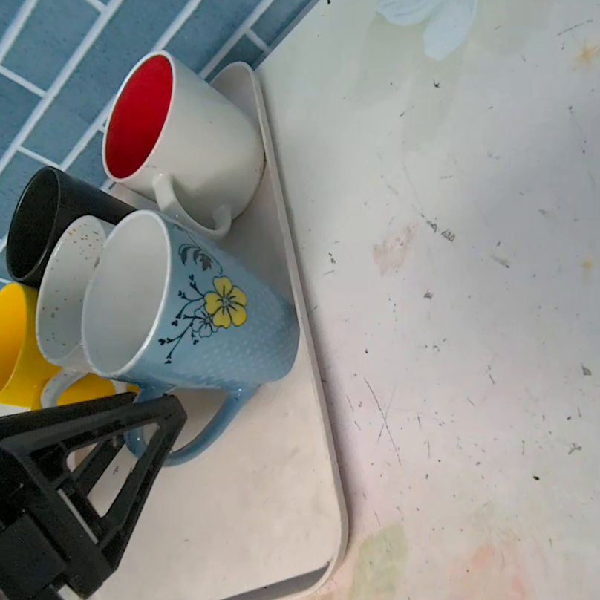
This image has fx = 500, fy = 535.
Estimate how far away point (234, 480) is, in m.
0.333
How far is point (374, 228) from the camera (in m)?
0.306
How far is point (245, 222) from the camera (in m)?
0.375
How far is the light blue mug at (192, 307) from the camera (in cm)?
24.7
